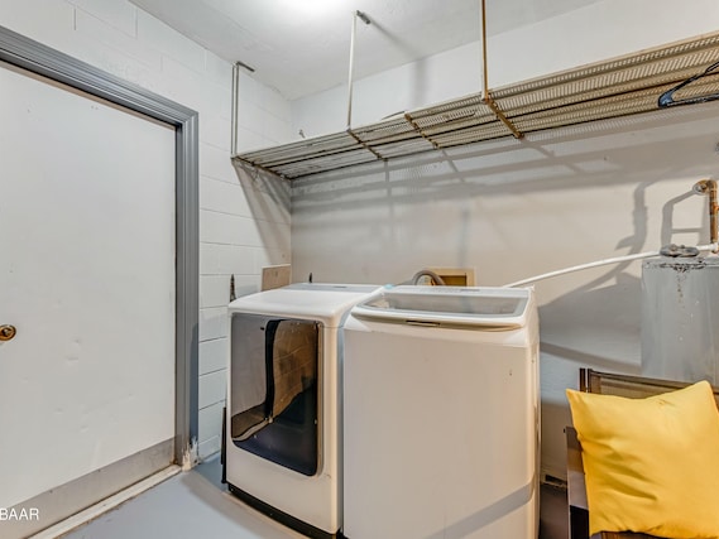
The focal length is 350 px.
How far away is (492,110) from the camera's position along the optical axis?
1738mm

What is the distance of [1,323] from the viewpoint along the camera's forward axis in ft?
4.44

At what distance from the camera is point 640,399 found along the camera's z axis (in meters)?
1.26

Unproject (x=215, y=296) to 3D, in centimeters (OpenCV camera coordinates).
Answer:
(-95, 17, 221)

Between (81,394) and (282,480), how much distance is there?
106 cm

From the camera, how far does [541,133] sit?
6.66 feet

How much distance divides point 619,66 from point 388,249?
1.50m

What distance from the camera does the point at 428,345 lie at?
1.32m

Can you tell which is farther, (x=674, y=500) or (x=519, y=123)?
(x=519, y=123)

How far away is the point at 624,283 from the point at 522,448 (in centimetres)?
115

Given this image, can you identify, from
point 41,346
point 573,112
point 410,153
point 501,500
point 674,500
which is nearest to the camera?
point 674,500

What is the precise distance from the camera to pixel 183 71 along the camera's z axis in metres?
2.01

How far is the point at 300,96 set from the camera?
9.14 feet

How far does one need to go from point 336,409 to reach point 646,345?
1353 millimetres

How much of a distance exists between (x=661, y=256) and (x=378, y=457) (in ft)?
4.80

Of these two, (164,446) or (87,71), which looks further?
(164,446)

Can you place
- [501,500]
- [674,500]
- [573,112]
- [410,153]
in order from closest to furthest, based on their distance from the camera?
[674,500] < [501,500] < [573,112] < [410,153]

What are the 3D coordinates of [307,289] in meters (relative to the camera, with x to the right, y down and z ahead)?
(-0.31, 0.12, 2.03)

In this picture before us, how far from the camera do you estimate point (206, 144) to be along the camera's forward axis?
2160 mm

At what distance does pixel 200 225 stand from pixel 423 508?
6.16 ft

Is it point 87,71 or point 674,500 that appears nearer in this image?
point 674,500

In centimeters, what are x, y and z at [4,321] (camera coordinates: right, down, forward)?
(-148, 22, 136)

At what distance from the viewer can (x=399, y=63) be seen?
2.35 meters
